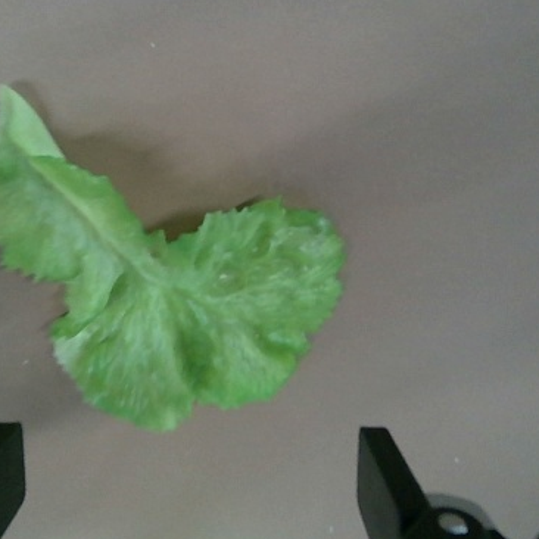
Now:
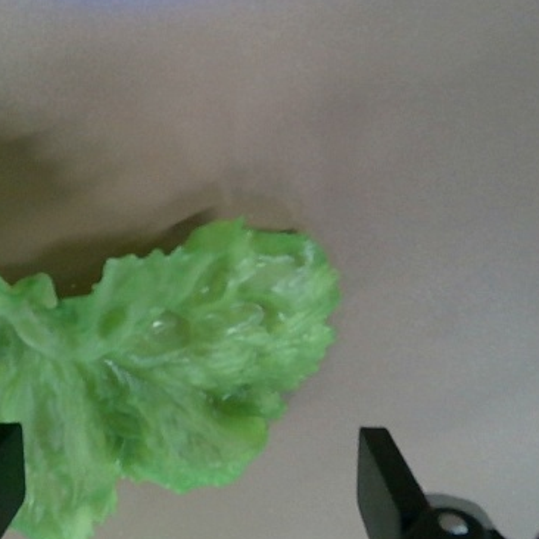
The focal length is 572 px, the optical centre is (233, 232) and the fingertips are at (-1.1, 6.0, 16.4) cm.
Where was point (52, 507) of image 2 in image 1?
[153, 399]
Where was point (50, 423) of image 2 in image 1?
[153, 338]
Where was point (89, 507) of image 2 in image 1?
[174, 407]
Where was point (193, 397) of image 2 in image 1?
[245, 331]
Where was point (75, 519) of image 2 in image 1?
[166, 412]
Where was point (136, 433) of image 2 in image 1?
[205, 359]
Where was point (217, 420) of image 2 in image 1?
[261, 349]
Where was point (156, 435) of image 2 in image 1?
[221, 355]
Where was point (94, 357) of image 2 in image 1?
[188, 286]
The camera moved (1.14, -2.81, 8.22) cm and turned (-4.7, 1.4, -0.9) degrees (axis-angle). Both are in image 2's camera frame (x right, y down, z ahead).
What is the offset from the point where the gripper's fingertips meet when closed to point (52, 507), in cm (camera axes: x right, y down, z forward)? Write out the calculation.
Match in image 1: (153, 399)
Lens distortion: small
Corrected for the turn = (153, 399) rotated by (4.7, -1.4, 0.9) degrees = (138, 348)
Parallax in y = 348 - 507 = -159 px
Pixels from centre = 348 - 232 = 116 px
Depth = (focal length * move down - pixels from centre * move ahead) / parallax = (572 * (-2.81) - 116 * 8.22) / (-159) = (-1607.32 - 953.52) / (-159) = -2560.84 / (-159) = 16.1 cm
Right of the camera = (x - centre x) * depth / focal length = (52 - 233) * 16.1 / 572 = -5.1 cm
Down from the camera = (y - centre y) * depth / focal length = (507 - 232) * 16.1 / 572 = 7.7 cm
Offset = (right, down, depth) - fingertips = (-5.1, 7.7, 16.1) - (-1.1, 6.0, 16.4) = (-4.0, 1.7, -0.3) cm
Between the fingers? maybe
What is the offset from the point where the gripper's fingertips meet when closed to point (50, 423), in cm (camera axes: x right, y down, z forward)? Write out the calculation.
Match in image 1: (153, 338)
Lens distortion: small
Corrected for the turn = (153, 338) rotated by (4.7, -1.4, 0.9) degrees = (138, 289)
Parallax in y = 289 - 423 = -134 px
Pixels from centre = 289 - 232 = 57 px
Depth = (focal length * move down - pixels from centre * move ahead) / parallax = (572 * (-2.81) - 57 * 8.22) / (-134) = (-1607.32 - 468.54) / (-134) = -2075.86 / (-134) = 15.5 cm
Right of the camera = (x - centre x) * depth / focal length = (50 - 233) * 15.5 / 572 = -5.0 cm
Down from the camera = (y - centre y) * depth / focal length = (423 - 232) * 15.5 / 572 = 5.2 cm
Offset = (right, down, depth) - fingertips = (-5.0, 5.2, 15.5) - (-1.1, 6.0, 16.4) = (-3.9, -0.8, -0.9) cm
Between the fingers? maybe
